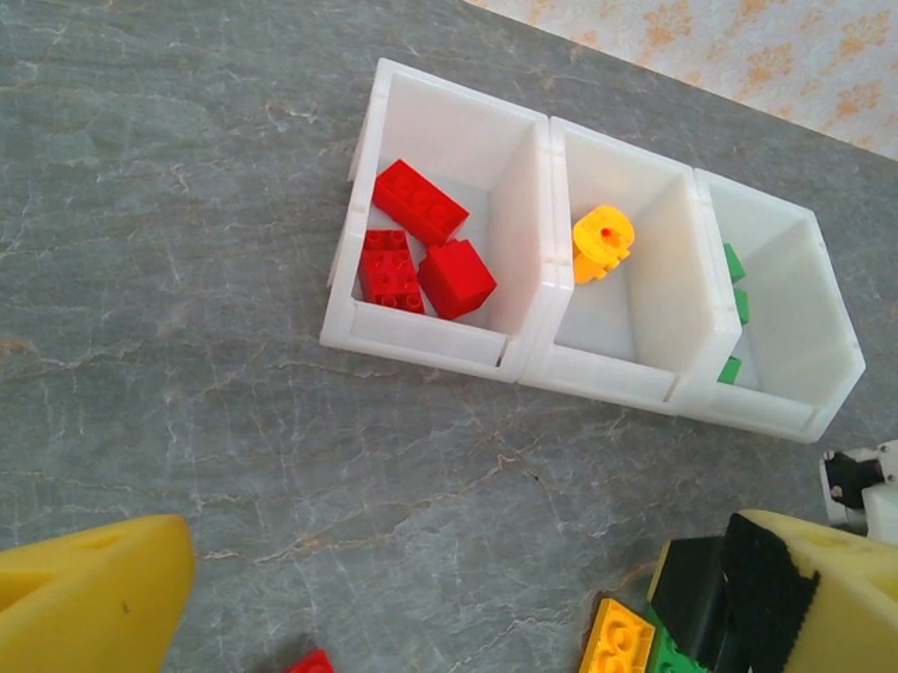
> Say the orange lego at x=604, y=234 is blown leftward. Does it drift toward the edge or the middle of the image?
The middle.
> Would pulling the orange lego at x=604, y=234 to the right bring it closer to the centre of the photo?
No.
> If I stand where the camera is, which way do I move my hand to go from the red lego at x=407, y=195 to the green lego at x=662, y=651, right or left?
Right.
> If a robot asked for the leftmost of the red lego at x=407, y=195 and the green lego at x=662, y=651 picked the red lego at x=407, y=195, did it make a mistake?
No.
